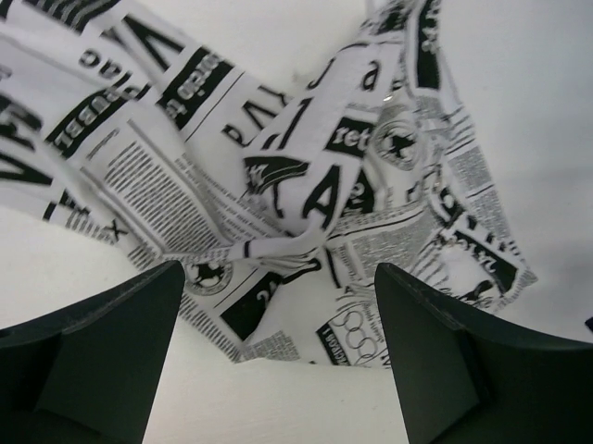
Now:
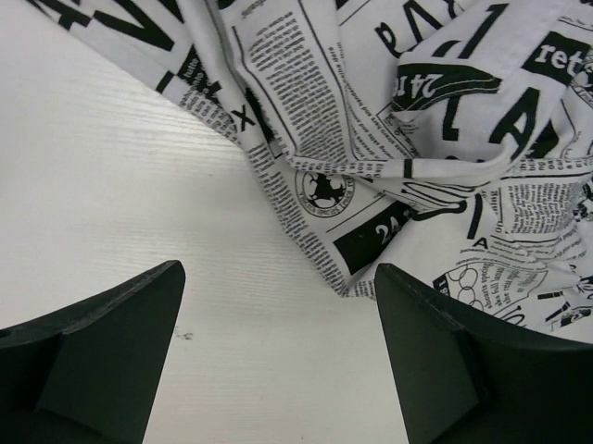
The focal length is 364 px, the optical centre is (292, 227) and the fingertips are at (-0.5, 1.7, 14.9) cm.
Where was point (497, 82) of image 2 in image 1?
[305, 166]
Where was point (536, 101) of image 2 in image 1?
[337, 175]
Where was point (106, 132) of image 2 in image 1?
[5, 263]
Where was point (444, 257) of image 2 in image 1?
[321, 308]
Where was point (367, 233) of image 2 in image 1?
[248, 302]
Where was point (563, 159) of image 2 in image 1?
[387, 210]
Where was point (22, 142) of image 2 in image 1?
out of view
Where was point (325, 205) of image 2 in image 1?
[210, 284]
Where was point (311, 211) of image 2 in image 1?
[198, 292]
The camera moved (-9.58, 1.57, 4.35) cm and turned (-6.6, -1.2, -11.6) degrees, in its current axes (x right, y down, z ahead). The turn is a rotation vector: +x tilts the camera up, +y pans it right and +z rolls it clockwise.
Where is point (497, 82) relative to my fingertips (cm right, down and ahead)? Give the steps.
In image 1: (305, 166)
Lens distortion: small
With the camera's turn undone = (305, 166) rotated by (6.6, 1.2, 11.6) degrees = (330, 127)
Shift in x = 330 - 497 = -167 px
Pixels from centre = 330 - 292 = 38 px
Depth = (focal length * move right - pixels from centre * move ahead) / shift = (364 * (-9.58) - 38 * 4.35) / (-167) = (-3487.12 - 165.3) / (-167) = -3652.42 / (-167) = 21.9 cm
Right of the camera ≈ 12.5 cm
Down from the camera ≈ -8.9 cm
From the fingertips = (right, down, depth) - fingertips = (12.5, -8.9, 21.9) - (-0.5, 1.7, 14.9) = (13.0, -10.6, 7.0) cm
Between the fingers? no
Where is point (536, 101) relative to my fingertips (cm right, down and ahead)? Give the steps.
In image 1: (337, 175)
Lens distortion: small
With the camera's turn undone = (337, 175) rotated by (6.6, 1.2, 11.6) degrees = (360, 143)
Shift in x = 360 - 536 = -176 px
Pixels from centre = 360 - 292 = 68 px
Depth = (focal length * move right - pixels from centre * move ahead) / shift = (364 * (-9.58) - 68 * 4.35) / (-176) = (-3487.12 - 295.8) / (-176) = -3782.92 / (-176) = 21.5 cm
Right of the camera ≈ 14.6 cm
Down from the camera ≈ -7.6 cm
From the fingertips = (right, down, depth) - fingertips = (14.6, -7.6, 21.5) - (-0.5, 1.7, 14.9) = (15.1, -9.3, 6.6) cm
Between the fingers? no
